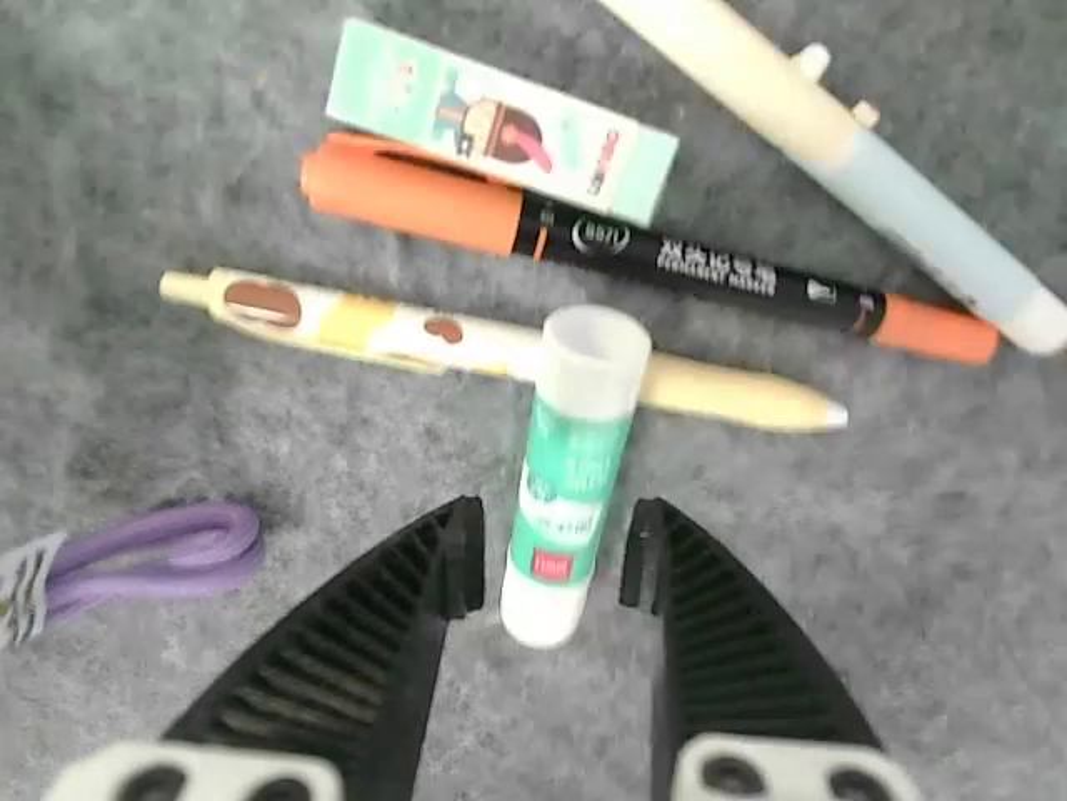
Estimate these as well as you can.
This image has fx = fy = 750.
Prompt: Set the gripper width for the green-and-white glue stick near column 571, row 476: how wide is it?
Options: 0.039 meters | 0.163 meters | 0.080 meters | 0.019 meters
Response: 0.019 meters

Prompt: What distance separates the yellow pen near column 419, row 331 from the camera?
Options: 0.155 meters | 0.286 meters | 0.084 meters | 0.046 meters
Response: 0.155 meters

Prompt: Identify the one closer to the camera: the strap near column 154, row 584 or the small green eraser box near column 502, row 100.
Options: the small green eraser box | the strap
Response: the small green eraser box

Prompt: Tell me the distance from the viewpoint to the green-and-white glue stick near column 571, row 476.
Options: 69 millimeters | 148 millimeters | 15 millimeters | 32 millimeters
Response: 148 millimeters

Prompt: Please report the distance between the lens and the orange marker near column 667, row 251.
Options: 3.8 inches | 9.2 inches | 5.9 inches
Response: 5.9 inches

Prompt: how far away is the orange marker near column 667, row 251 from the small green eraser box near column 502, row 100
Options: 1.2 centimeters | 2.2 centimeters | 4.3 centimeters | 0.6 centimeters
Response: 4.3 centimeters

